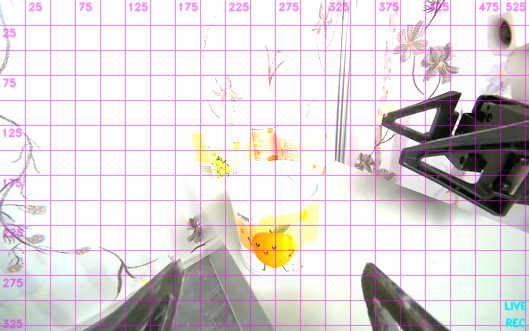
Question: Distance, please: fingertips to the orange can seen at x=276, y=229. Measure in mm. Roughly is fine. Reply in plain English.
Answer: It measures 31 mm.

